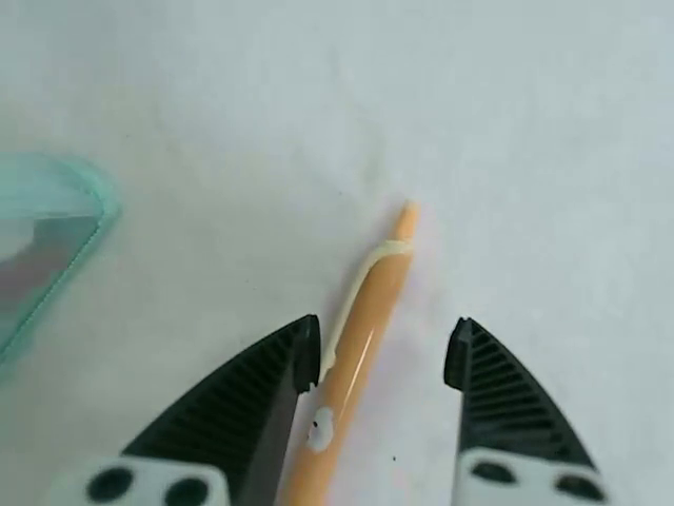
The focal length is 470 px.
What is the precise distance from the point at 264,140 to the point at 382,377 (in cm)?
10.1

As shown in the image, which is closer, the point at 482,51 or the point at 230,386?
the point at 230,386

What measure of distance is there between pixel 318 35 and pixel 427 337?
120 millimetres

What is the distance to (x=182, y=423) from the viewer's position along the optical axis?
93 millimetres

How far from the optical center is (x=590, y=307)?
188 millimetres

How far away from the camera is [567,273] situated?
187mm

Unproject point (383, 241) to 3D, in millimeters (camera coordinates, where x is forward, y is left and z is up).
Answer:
(179, -13, 4)

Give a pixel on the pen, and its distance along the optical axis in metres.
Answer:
(370,302), 0.171 metres

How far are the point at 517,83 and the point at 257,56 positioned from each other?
9.8 centimetres

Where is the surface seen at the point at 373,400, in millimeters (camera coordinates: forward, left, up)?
(186, -10, -57)

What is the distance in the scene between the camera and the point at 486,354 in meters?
0.114

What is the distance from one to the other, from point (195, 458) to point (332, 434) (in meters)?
0.092

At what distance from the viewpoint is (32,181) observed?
17.6cm

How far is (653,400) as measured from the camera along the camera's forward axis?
0.625 feet

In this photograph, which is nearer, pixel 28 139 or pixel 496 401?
pixel 496 401

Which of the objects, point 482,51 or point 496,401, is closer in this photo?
point 496,401

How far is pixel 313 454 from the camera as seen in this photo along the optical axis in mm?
168

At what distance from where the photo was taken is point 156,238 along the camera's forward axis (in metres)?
0.179
